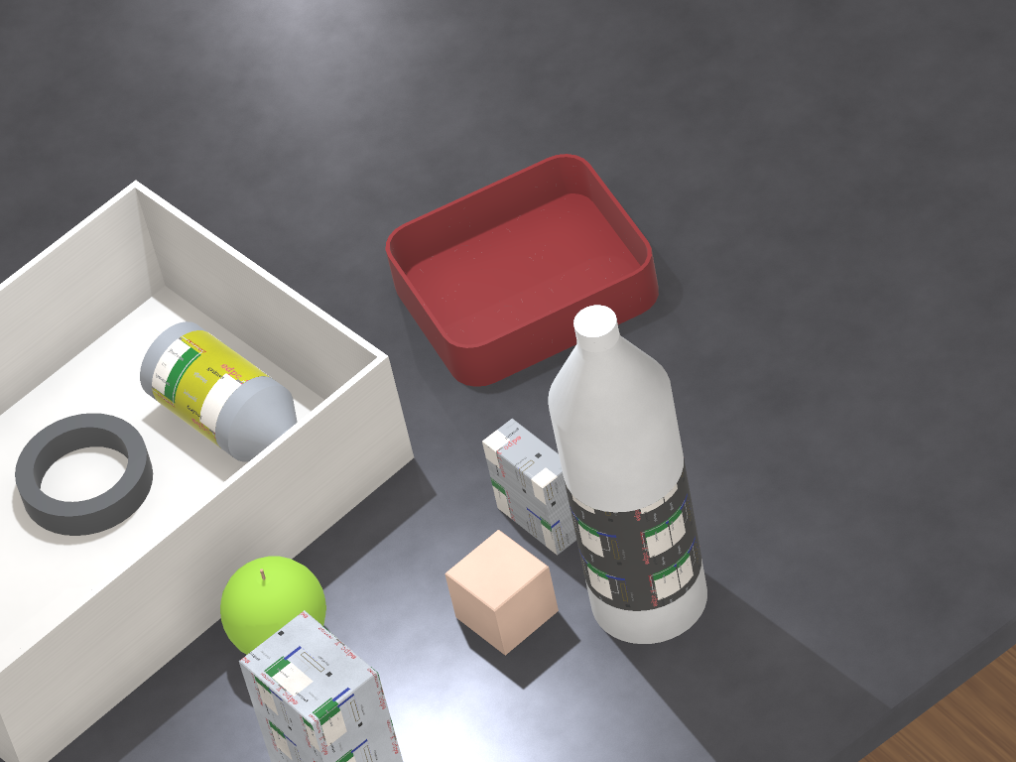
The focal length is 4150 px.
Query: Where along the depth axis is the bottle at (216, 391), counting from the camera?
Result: ~3.22 m
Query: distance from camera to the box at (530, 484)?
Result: ~3.10 m
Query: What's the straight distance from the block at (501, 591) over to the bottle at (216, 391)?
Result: ~0.31 m
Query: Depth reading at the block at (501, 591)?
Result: ~3.06 m
